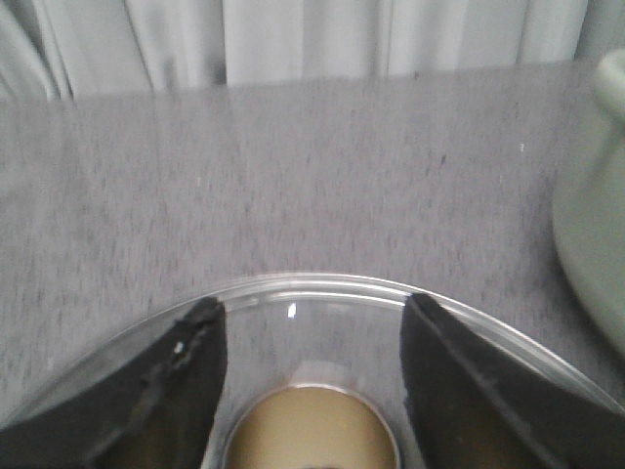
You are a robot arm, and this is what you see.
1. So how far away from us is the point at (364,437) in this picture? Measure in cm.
11.6 cm
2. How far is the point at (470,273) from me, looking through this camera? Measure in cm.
25.5 cm
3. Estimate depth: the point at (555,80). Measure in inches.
20.3 in
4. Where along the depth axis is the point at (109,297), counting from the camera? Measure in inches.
9.6 in
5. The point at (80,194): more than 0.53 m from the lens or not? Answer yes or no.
no
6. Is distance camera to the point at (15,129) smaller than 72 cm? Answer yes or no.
yes
